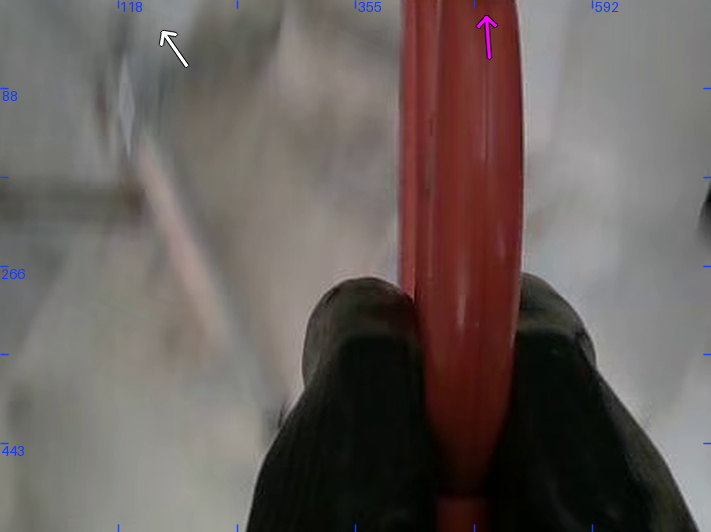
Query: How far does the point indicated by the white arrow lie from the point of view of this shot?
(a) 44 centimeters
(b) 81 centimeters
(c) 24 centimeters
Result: (b)
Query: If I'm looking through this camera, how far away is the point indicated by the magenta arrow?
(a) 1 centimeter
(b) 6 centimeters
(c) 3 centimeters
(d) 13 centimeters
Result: (b)
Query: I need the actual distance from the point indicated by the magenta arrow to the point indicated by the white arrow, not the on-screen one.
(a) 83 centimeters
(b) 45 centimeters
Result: (a)
